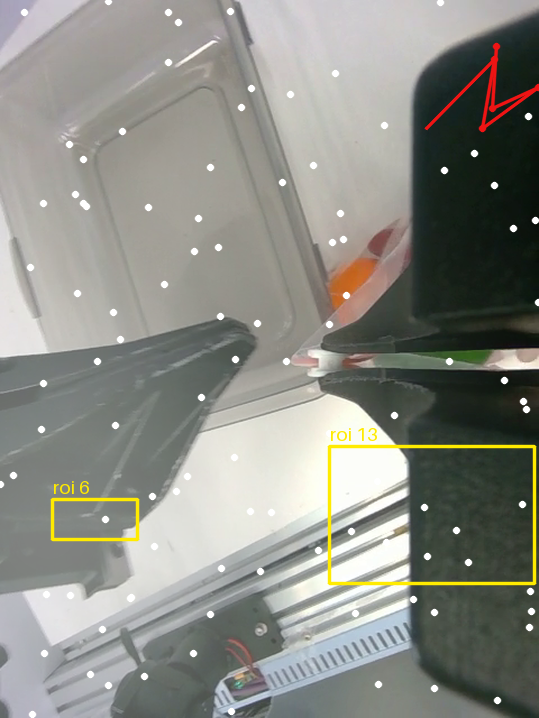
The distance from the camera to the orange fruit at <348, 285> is 15.0 inches.
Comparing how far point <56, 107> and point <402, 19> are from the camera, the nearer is point <402, 19>.
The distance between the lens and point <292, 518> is 19.5 inches.
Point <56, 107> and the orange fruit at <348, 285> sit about 16.0 inches from each other.
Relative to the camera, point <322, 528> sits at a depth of 19.1 inches.
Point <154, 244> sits 20.4 inches from the camera.
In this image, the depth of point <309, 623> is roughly 19.6 inches.
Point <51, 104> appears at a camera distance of 19.5 inches.
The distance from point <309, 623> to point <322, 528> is 4.6 inches.
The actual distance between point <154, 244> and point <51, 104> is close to 7.6 inches.
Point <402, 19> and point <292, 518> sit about 20.4 inches from each other.
